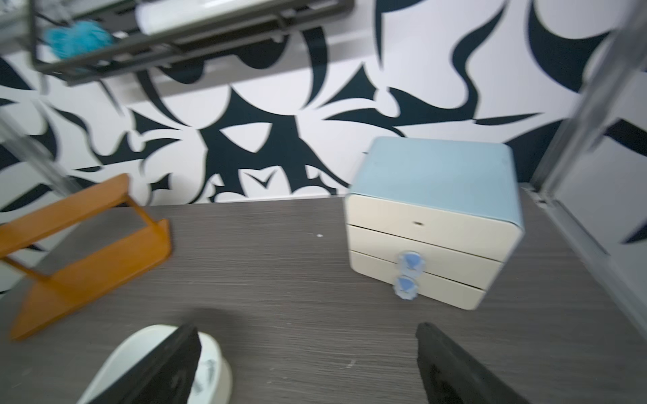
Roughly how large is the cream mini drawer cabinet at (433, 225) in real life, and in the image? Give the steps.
Physical span ~ 21.0 cm
Opposite edges: (429, 297), (438, 140)
Apparent span = sqrt((438 - 429)**2 + (297 - 140)**2) = 157 px
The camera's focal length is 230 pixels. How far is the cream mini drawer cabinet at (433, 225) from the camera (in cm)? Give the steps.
Depth = focal length * physical span / apparent span = 230 * 21.0 / 157 = 30.8 cm
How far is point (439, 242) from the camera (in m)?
0.262
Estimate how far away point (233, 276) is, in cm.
42.0
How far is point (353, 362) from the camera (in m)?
0.294
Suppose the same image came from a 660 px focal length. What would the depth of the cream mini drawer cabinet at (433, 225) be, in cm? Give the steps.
Depth = focal length * physical span / apparent span = 660 * 21.0 / 157 = 88.3 cm
